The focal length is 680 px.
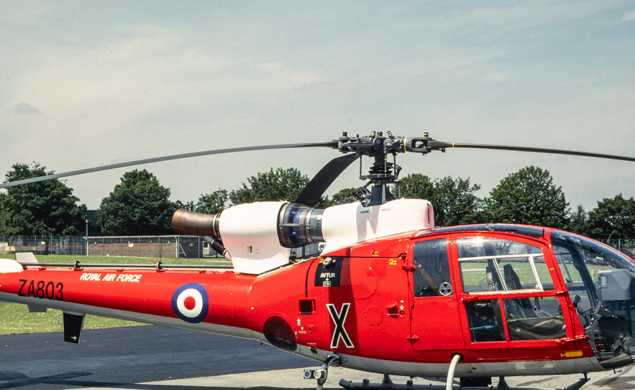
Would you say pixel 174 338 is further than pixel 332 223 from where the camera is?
Yes

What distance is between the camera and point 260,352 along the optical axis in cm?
1647

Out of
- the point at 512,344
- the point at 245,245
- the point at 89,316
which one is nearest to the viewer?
the point at 512,344

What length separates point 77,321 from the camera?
12623 mm

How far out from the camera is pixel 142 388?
12.2m

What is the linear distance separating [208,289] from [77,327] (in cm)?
304

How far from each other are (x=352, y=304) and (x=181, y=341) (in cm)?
922

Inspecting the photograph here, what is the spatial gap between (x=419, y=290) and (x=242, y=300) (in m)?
3.06

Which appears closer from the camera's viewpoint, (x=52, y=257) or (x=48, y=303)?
(x=48, y=303)

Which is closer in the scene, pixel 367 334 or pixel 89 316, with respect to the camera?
pixel 367 334

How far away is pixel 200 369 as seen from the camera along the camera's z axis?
1407cm

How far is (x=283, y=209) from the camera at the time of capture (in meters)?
10.9

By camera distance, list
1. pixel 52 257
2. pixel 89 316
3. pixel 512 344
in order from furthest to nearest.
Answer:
pixel 52 257 > pixel 89 316 > pixel 512 344

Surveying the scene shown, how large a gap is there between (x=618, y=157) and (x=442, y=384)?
543 cm

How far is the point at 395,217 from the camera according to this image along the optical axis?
10.6 m

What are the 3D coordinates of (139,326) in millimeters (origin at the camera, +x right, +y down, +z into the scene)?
(-5830, 4313, 21867)

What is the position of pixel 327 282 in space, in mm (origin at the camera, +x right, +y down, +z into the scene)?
(149, 1367, 10541)

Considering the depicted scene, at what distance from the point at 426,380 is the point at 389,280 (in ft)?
13.2

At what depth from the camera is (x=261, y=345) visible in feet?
57.2

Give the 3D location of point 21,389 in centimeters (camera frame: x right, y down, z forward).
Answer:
(-536, 352, 1193)

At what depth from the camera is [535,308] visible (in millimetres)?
9682

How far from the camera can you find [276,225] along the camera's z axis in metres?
10.9

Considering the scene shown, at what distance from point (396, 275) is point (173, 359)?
7.39m
